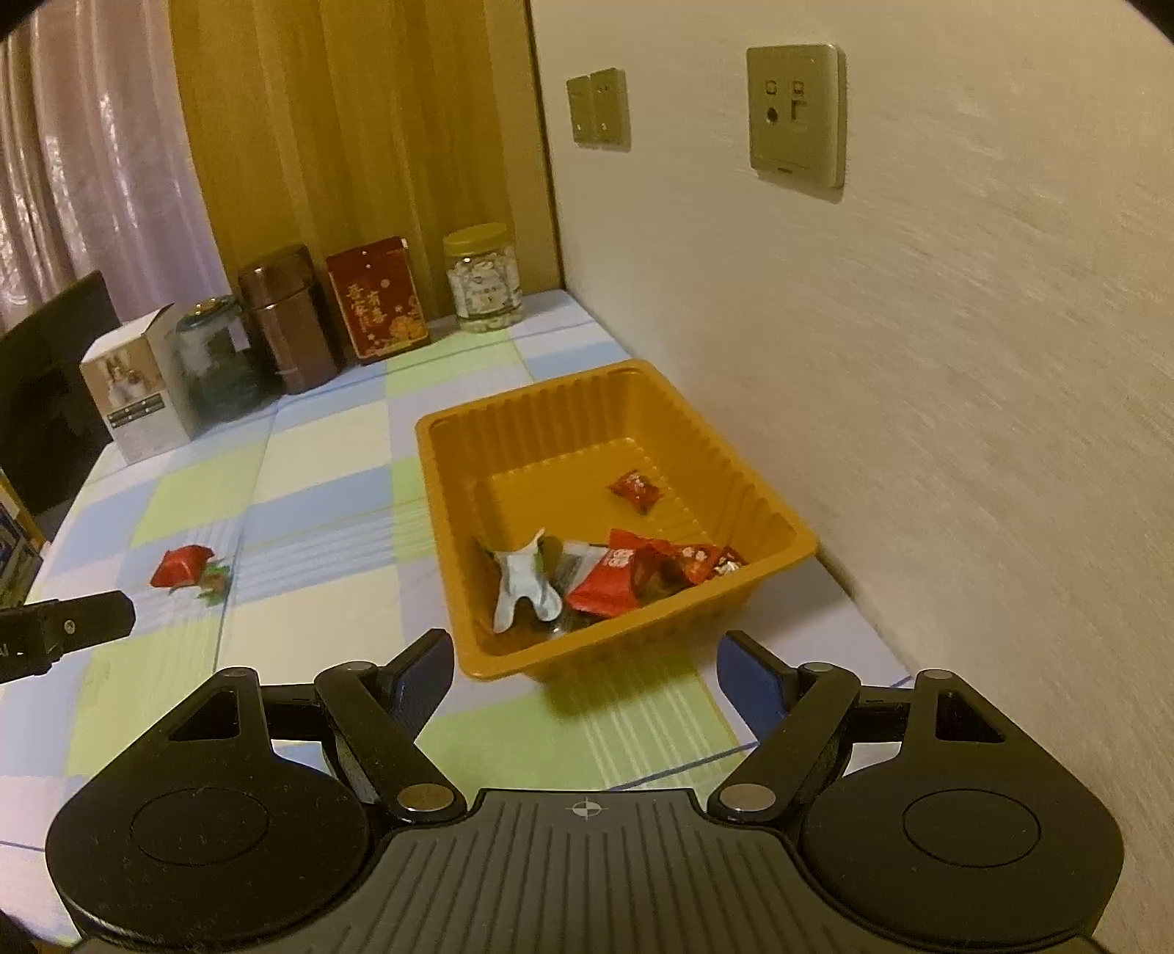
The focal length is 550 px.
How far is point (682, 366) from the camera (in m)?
0.514
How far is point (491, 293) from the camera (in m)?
0.698
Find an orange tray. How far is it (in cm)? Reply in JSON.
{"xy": [519, 461], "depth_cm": 48.6}
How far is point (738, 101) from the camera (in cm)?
27.6
